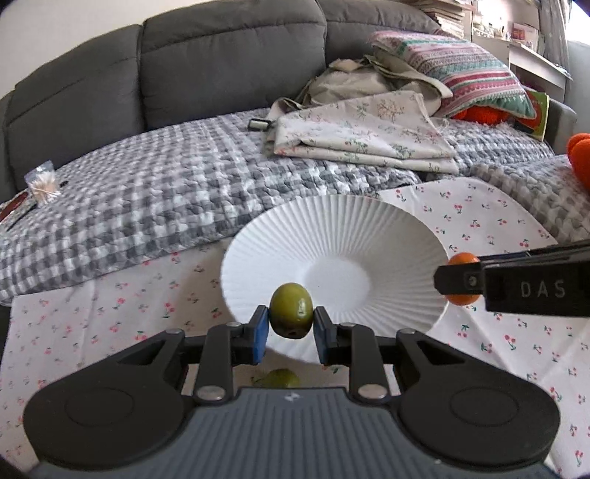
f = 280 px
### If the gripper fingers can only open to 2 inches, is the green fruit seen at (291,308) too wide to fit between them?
nope

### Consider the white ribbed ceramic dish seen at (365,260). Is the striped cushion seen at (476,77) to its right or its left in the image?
right

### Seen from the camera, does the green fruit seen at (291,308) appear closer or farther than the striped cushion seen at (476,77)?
closer

